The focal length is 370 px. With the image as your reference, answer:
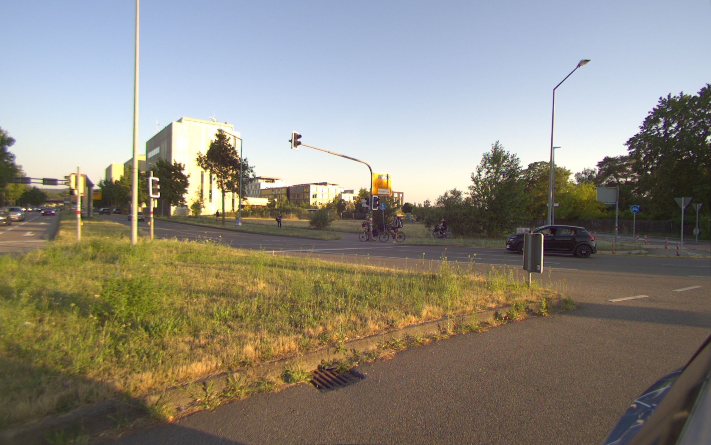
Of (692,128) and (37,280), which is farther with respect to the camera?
(692,128)

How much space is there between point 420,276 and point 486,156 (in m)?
25.8

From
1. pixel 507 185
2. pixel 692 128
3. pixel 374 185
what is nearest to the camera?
pixel 374 185

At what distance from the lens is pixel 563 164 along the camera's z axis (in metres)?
77.1

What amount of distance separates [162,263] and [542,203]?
268 ft

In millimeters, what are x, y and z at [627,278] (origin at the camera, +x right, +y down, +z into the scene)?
(7516, 1572, 9969)

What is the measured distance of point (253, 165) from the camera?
4286 centimetres

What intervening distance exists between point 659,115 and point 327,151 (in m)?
54.0

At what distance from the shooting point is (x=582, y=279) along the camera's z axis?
9496mm

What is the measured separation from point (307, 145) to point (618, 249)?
19.3 m

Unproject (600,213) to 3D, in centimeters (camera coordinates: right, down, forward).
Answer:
(4365, -87, 6428)

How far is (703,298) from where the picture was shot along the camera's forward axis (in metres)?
7.48

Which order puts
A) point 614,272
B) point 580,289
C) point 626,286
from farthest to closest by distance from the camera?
point 614,272 → point 626,286 → point 580,289

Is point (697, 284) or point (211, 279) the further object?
point (697, 284)

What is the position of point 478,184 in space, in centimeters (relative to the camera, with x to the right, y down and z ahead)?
(1051, -264, 3019)

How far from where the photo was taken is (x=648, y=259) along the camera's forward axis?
16252 millimetres

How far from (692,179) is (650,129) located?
1078cm

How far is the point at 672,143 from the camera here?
161ft

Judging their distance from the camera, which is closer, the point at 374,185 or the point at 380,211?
the point at 374,185

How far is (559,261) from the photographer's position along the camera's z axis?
569 inches

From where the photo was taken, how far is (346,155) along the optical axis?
23838mm

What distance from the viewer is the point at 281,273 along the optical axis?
7929 mm

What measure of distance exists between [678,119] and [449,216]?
47.1m
